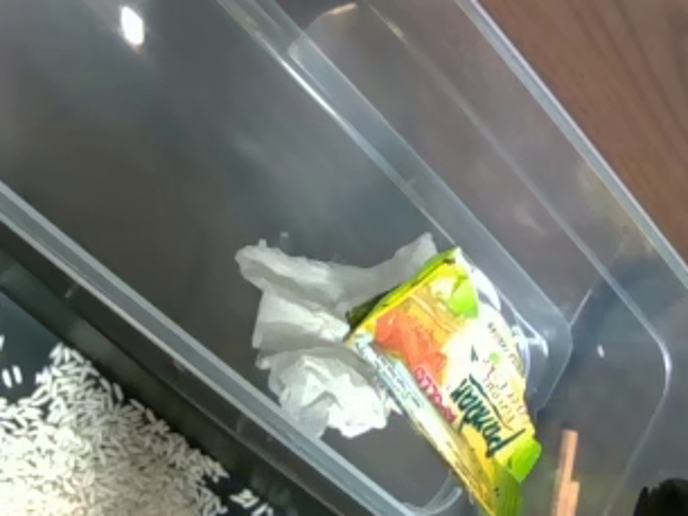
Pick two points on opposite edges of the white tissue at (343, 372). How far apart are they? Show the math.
Actual size ≈ 6.5 cm
Edges: (337, 265), (347, 436)
Apparent size = √((347 − 337)² + (436 − 265)²) = 171 px
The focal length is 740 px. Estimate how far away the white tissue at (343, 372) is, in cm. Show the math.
Depth = focal length × actual size / apparent size = 740 × 6.5 / 171 = 28.1 cm
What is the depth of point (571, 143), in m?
0.236
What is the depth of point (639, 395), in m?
0.306
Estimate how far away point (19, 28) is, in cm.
25.2
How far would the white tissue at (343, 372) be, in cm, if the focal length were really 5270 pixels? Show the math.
Depth = focal length × actual size / apparent size = 5270 × 6.5 / 171 = 200.3 cm
